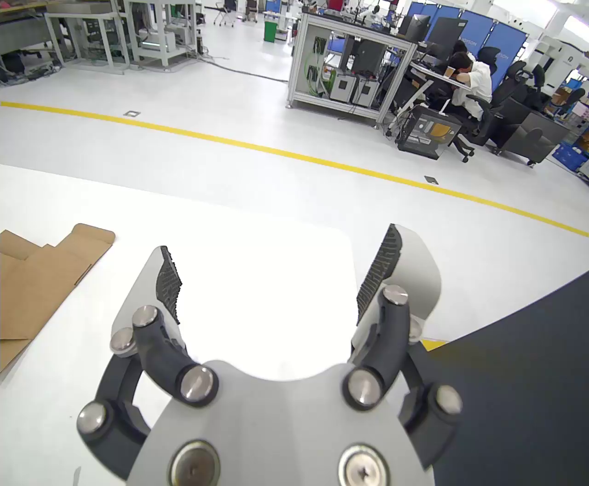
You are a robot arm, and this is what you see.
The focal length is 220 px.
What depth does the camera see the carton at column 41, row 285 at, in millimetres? 296 mm
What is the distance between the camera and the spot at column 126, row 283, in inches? 12.6 in
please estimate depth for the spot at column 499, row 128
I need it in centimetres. 280.8 cm
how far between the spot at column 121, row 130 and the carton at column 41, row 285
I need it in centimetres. 211.8 cm
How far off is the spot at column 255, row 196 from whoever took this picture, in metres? 1.508 m
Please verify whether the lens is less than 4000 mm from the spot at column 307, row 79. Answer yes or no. Yes
